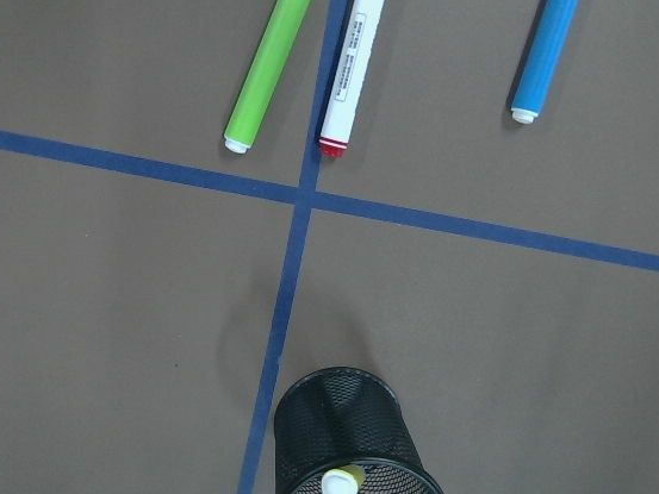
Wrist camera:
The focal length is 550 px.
Operator: From where this photo was taken, how far away is pixel <480, 292>?
Robot: The depth of pixel <480, 292> is 0.342 m.
Operator: Pixel <181, 170> — depth?
Robot: From the viewpoint of this photo, pixel <181, 170> is 0.307 m away.
Operator: What distance separates pixel <22, 162> from pixel <317, 306>?
Robot: The estimated distance from pixel <317, 306> to pixel <22, 162> is 0.184 m.
Operator: Now find how far pixel <598, 461> is from pixel <181, 170>.
Robot: Pixel <181, 170> and pixel <598, 461> sit about 0.337 m from each other.
Operator: So how far away from us is pixel <317, 306> in this picture?
Robot: Pixel <317, 306> lies at roughly 0.335 m from the camera.
Operator: Measure the straight-line distance from pixel <67, 113> to pixel <480, 292>.
Robot: Pixel <67, 113> and pixel <480, 292> sit about 0.258 m from each other.
Operator: Which one is closer up, pixel <67, 113> or pixel <386, 385>?
Robot: Checking pixel <67, 113> against pixel <386, 385>, the one with less depth is pixel <67, 113>.
Operator: Find the distance between pixel <22, 162> and the camera.
Robot: From the look of it, pixel <22, 162> is 0.297 m from the camera.
